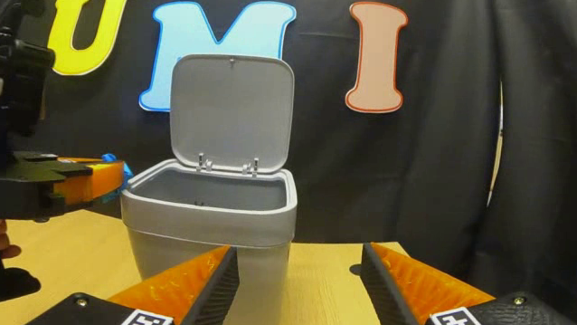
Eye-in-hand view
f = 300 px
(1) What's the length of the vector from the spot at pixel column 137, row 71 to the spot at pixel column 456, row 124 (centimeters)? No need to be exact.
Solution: About 81 cm.
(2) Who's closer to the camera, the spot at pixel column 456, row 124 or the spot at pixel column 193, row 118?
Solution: The spot at pixel column 193, row 118 is in front.
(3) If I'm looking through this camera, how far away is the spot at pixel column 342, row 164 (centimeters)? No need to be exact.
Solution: The spot at pixel column 342, row 164 sits about 68 cm away.
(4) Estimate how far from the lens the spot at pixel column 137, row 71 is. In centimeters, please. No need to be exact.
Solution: Somewhere near 60 cm.
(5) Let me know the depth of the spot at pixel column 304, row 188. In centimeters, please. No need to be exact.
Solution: I'd estimate 69 cm.
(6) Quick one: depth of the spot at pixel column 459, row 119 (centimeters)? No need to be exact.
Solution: 64 cm or so.
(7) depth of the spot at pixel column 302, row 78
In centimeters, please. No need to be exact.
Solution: 61 cm or so.
